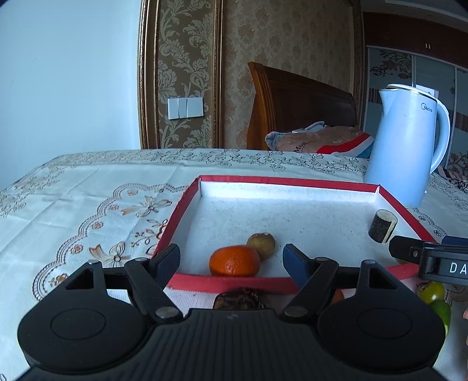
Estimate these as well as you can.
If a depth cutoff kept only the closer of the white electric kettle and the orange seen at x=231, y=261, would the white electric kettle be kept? No
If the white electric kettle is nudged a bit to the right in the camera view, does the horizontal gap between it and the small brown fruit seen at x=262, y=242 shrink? No
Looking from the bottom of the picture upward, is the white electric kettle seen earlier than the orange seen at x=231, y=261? No
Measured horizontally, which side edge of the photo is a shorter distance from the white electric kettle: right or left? Right
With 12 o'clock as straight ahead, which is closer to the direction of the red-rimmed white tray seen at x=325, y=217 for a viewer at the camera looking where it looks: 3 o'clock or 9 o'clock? 3 o'clock
